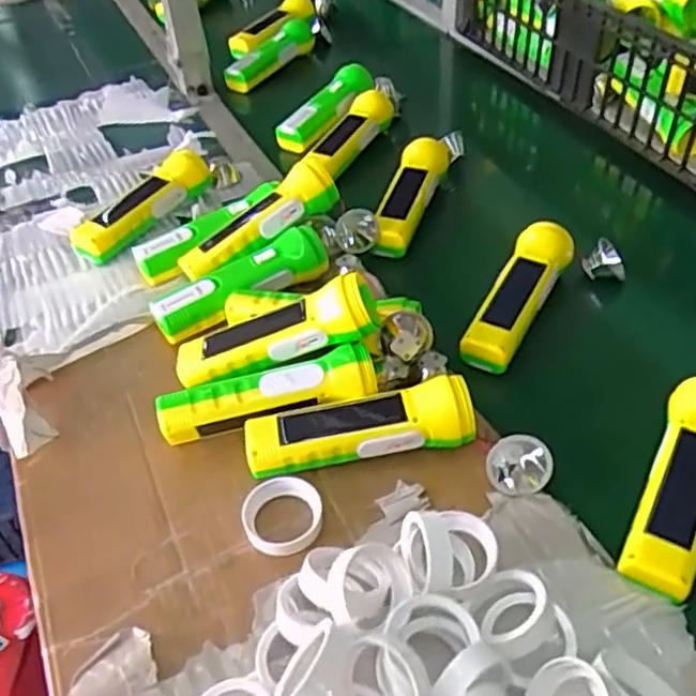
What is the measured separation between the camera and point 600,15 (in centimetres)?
70.5

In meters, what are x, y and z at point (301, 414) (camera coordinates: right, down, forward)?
(-0.034, 0.049, 0.517)

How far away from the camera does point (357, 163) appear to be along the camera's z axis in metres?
0.787

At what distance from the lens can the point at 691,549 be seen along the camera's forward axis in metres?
0.426

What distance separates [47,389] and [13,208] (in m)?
0.250

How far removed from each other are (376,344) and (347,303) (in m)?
0.057

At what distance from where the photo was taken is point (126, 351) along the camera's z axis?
60.3 centimetres

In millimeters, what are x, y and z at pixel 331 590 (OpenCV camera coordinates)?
(-9, 137, 402)

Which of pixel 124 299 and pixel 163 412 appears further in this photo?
pixel 124 299

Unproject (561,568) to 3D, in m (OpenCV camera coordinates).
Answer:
(0.134, 0.138, 0.446)

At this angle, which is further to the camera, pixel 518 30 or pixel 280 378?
pixel 518 30

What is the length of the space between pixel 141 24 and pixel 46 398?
0.603 meters

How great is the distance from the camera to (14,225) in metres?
0.694

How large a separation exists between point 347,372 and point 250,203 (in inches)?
9.31

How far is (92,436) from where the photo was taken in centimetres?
53.4

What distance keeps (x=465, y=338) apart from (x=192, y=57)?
1.667 ft

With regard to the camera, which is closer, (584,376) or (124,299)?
(124,299)

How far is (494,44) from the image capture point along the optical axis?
35.00 inches

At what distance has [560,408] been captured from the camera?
88.9cm

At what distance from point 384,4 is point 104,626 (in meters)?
0.936

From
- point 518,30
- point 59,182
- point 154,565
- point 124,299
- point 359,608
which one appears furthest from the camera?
point 518,30

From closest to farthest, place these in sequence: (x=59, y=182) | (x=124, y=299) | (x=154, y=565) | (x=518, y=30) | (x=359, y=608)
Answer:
1. (x=359, y=608)
2. (x=154, y=565)
3. (x=124, y=299)
4. (x=59, y=182)
5. (x=518, y=30)

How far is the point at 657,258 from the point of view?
77.7cm
